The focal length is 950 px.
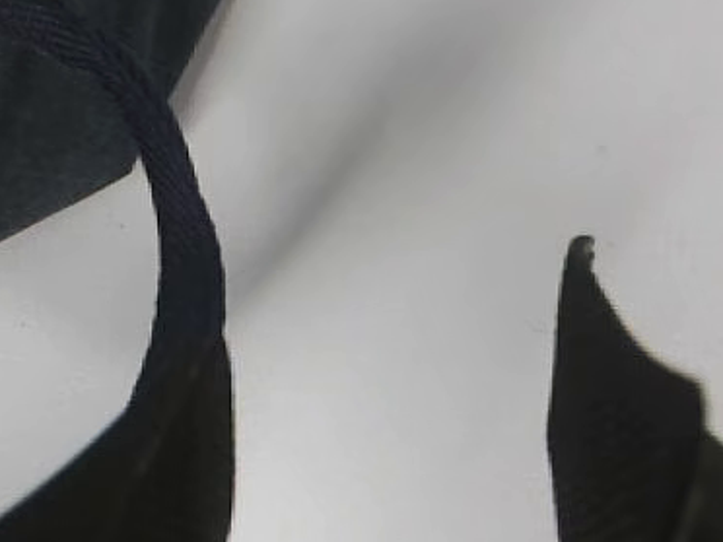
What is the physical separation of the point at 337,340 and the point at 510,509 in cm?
9.1

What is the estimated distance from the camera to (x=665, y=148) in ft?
1.226

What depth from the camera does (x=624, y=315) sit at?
1.213 feet

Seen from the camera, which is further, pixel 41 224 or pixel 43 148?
pixel 41 224

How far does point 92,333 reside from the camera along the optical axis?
0.354 m

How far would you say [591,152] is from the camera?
371mm

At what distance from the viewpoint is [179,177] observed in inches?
8.00

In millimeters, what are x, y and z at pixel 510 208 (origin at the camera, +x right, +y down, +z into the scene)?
(58, -24, 368)

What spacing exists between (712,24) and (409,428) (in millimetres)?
202

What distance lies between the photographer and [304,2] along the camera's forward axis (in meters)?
0.365

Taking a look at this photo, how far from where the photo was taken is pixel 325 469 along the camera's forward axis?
14.14 inches

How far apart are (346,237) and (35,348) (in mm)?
118

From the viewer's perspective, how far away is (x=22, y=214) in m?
0.249

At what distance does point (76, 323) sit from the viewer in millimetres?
353

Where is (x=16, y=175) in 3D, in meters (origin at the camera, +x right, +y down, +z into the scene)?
(-0.084, -0.024, 0.237)

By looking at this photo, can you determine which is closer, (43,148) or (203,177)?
(43,148)

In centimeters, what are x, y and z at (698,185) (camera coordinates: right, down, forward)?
(13.4, -3.4, 37.4)

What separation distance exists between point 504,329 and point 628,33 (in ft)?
0.424

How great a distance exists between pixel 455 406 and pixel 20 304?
163 mm

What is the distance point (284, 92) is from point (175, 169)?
16.7 cm

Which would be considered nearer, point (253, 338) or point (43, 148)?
point (43, 148)
